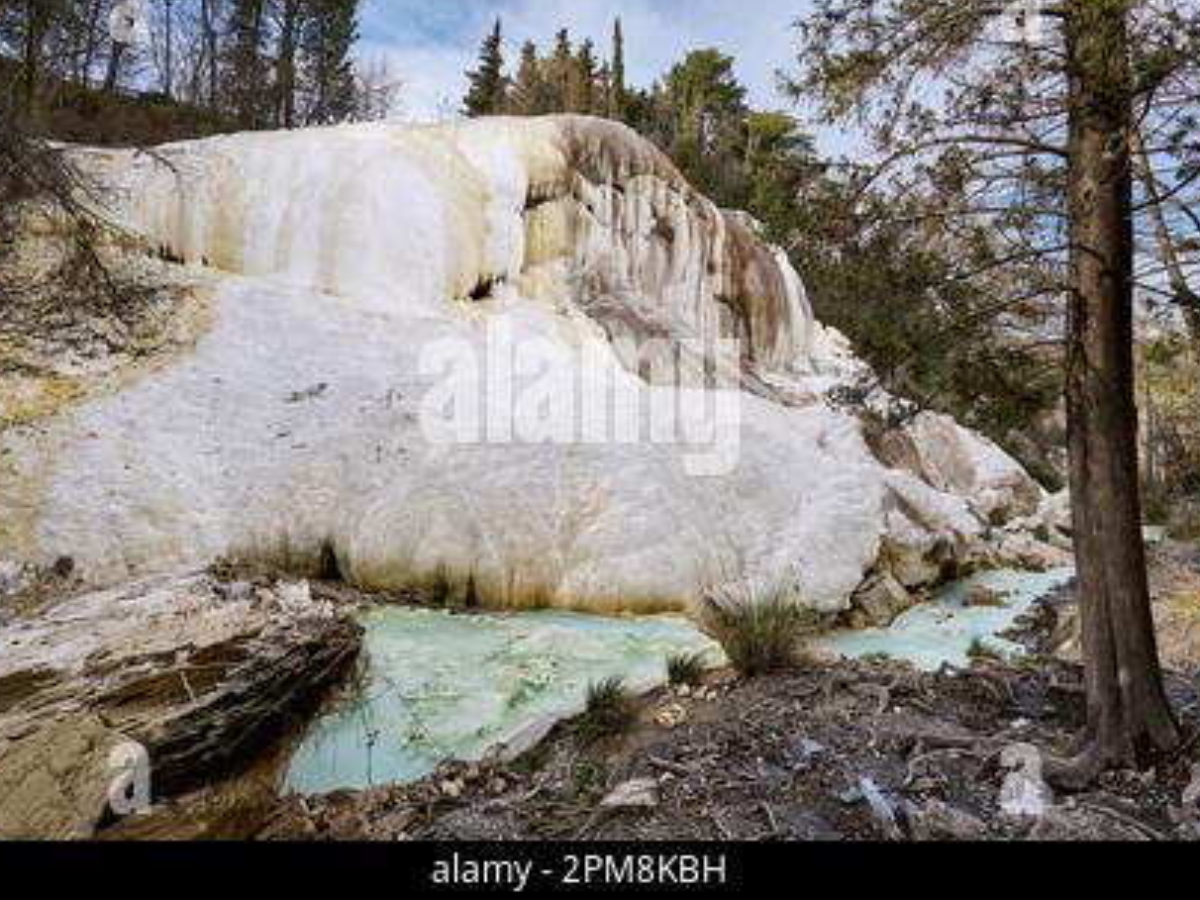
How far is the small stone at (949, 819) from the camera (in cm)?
284.1
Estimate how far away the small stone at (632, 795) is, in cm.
312.0
